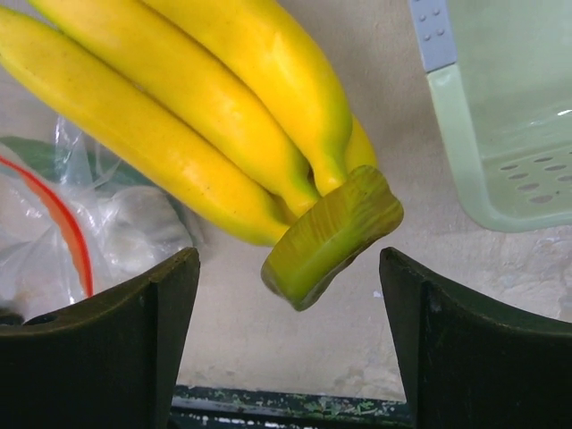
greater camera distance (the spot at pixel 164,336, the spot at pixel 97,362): the spot at pixel 164,336
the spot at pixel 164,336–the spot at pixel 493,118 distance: 7.6 inches
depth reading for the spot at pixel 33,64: 5.6 inches
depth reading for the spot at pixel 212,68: 6.5 inches
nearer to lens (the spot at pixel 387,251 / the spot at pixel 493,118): the spot at pixel 387,251
